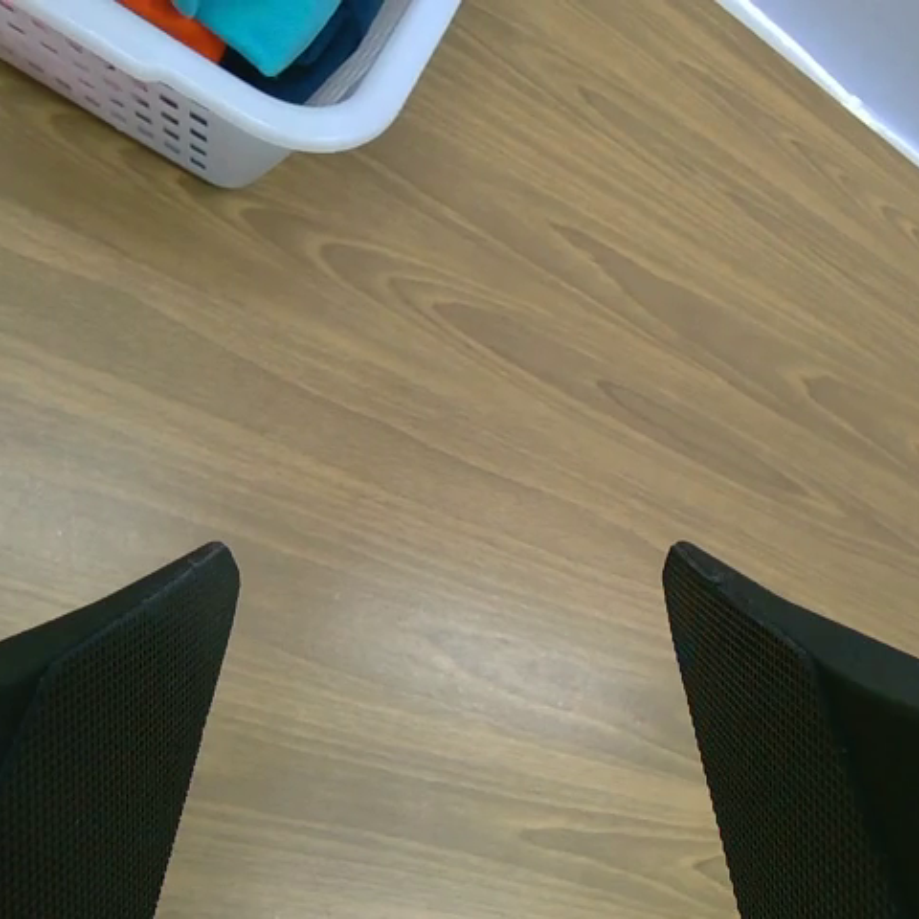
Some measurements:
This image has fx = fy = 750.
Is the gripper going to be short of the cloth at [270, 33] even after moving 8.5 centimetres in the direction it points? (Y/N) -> Y
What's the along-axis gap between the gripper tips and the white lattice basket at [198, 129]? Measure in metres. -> 0.167 metres
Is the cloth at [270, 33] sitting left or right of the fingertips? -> Left
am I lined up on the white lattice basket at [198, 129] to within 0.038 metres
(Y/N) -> N
